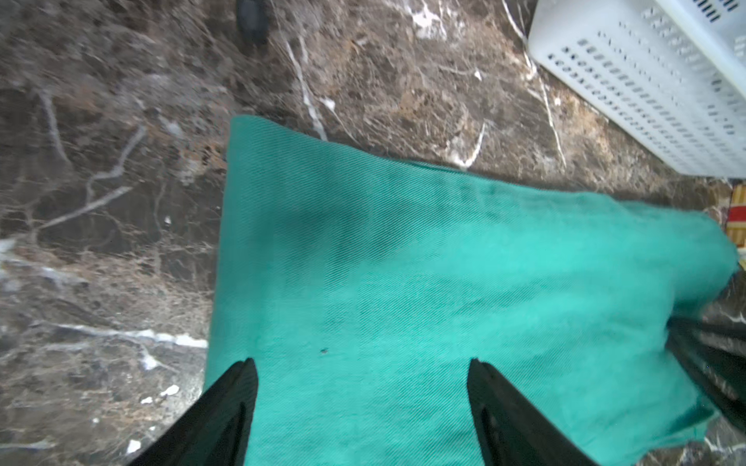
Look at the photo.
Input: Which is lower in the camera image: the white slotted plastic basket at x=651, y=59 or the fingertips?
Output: the fingertips
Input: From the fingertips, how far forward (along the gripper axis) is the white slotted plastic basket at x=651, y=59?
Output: ~0.160 m
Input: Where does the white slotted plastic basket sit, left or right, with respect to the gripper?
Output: right
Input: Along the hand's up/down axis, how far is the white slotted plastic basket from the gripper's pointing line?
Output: up 0.105 m
